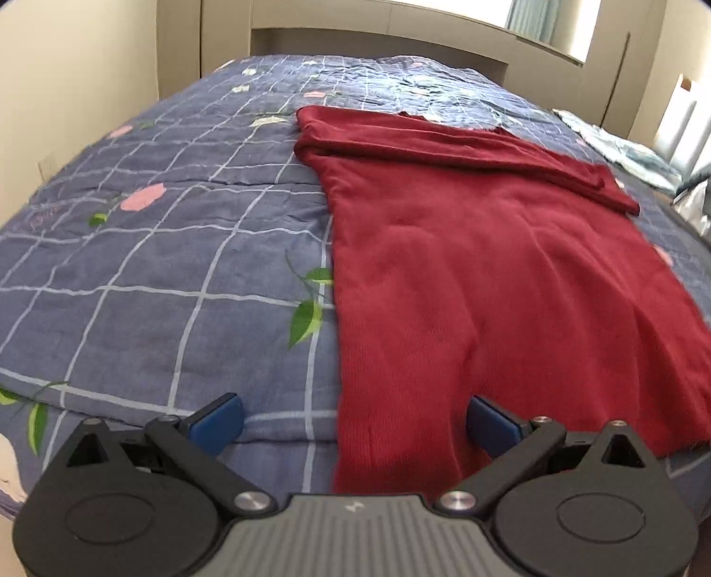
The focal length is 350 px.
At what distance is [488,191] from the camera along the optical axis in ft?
1.069

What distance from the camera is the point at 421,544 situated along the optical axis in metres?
0.046

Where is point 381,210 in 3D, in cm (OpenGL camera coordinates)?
(2.1, 6.2, -27.5)

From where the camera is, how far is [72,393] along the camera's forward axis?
13.1 cm

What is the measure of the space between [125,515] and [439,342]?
14.8cm

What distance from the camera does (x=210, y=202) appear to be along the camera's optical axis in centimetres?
26.6

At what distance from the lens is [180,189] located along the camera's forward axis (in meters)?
0.279

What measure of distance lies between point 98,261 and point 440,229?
25.4cm

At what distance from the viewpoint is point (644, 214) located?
1.338 feet

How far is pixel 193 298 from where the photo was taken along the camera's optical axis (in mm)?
185

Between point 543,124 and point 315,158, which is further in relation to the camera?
point 543,124

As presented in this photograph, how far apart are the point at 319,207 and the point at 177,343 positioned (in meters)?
0.158

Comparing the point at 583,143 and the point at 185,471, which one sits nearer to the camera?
the point at 185,471

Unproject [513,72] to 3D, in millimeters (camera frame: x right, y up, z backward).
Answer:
(854, 1204, -1512)

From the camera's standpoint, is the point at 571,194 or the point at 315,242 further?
the point at 571,194

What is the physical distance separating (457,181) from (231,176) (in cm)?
22.0

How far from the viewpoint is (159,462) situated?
0.256 ft

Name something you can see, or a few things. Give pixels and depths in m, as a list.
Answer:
- blue checked floral quilt (163, 271): 0.197 m
- dark red long-sleeved garment (484, 271): 0.216 m
